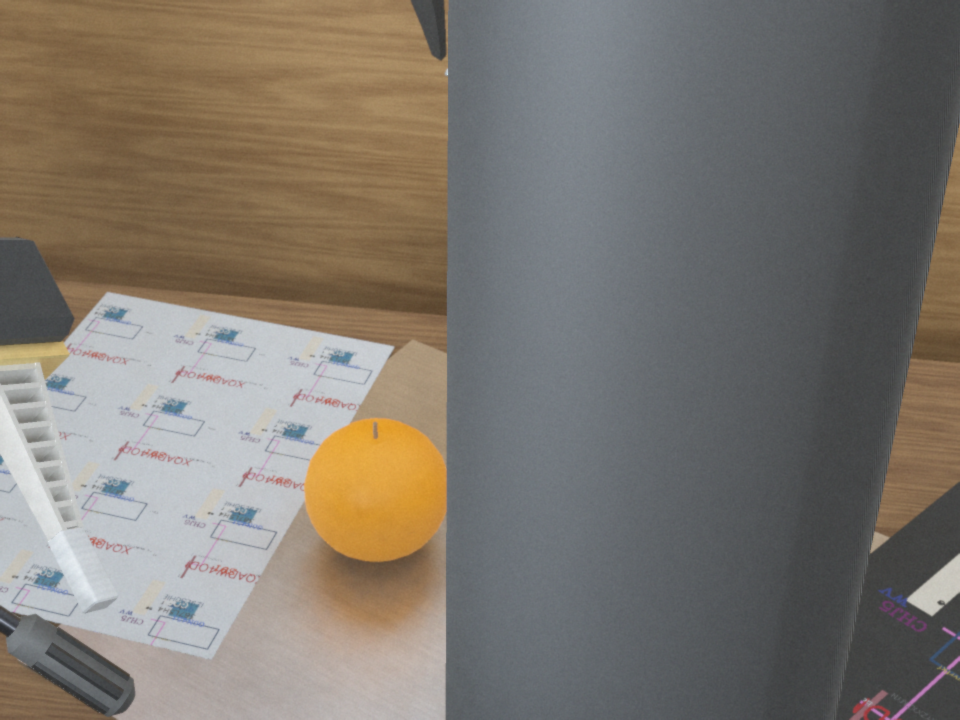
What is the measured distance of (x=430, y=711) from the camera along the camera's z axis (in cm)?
87.7

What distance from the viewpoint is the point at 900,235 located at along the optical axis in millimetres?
256

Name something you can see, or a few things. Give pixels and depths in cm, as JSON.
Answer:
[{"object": "screwdriver", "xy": [68, 663], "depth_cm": 47.7}]

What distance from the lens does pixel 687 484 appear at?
0.885 ft

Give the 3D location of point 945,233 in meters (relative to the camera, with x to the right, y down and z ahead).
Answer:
(0.344, -0.094, 1.261)

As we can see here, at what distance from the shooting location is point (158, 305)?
3.833 ft

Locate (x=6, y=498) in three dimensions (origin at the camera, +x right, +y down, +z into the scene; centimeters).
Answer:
(-27.9, 8.2, 100.5)

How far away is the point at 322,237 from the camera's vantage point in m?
1.341

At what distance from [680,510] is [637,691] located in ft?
0.143

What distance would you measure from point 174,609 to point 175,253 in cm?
49.6

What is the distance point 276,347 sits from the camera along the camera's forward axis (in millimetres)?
1131

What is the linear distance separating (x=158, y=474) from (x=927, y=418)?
0.482m

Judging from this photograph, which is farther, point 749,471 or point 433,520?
point 433,520

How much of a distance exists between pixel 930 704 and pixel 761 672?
23.92 inches

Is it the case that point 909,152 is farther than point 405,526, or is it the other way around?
point 405,526

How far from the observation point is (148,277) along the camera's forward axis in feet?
4.552

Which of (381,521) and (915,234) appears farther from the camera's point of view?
(381,521)

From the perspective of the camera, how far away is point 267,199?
1.327m
